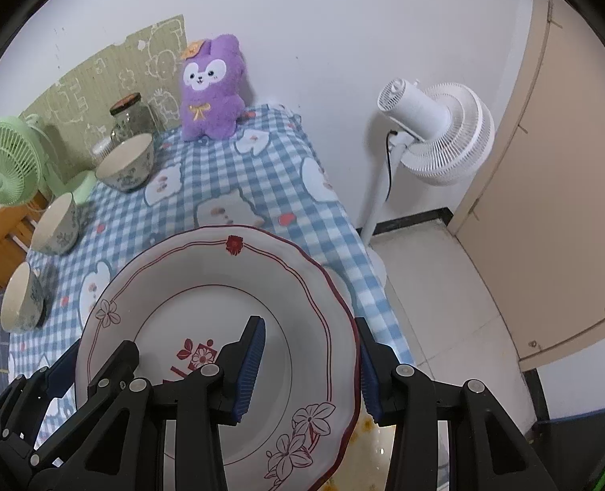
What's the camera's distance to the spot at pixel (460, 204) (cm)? Somewhere near 105.4 cm.
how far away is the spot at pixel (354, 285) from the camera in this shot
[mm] 249 mm or so.
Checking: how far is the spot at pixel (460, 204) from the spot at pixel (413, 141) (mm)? About 758 mm apart.
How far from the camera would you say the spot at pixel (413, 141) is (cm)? It's roughly 51.8 cm from the lens.
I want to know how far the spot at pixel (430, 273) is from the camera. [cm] The depth is 106.0 cm.
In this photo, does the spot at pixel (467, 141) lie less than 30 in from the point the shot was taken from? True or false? true
